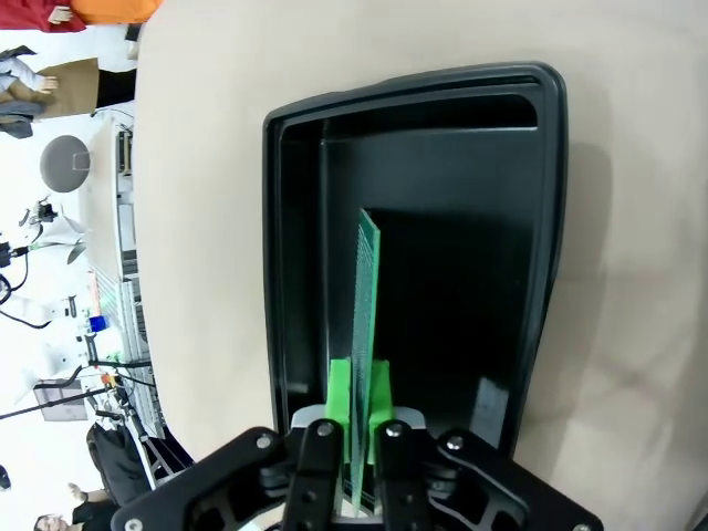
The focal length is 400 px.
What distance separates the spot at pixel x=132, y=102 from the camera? 253.0 centimetres
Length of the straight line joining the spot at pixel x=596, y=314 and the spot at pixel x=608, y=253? 2.1 centimetres
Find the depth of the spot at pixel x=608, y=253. 11.2 centimetres
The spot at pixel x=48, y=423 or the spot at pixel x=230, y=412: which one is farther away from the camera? the spot at pixel x=48, y=423
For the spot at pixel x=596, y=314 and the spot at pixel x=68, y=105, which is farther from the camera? the spot at pixel x=68, y=105
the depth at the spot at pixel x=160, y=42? 36.2 centimetres
